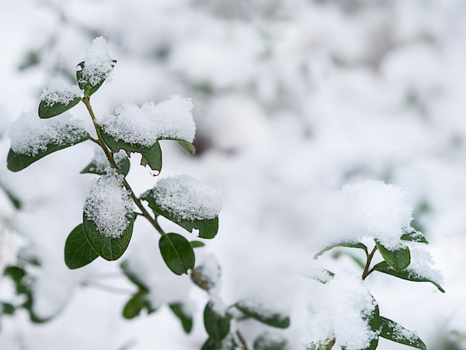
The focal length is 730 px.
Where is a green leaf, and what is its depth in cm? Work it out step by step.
Location: (28, 160)
Opposite edges: (7, 164), (88, 137)
Span in the image = sqrt((88 - 7)**2 + (164 - 137)**2) = 85 px
Physical span ~ 3.1 cm
Distance = focal length * physical span / span in the image = 730 * 3.1 / 85 = 26.6 cm
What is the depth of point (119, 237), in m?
0.26
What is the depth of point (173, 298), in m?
0.35
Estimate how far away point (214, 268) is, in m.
0.33
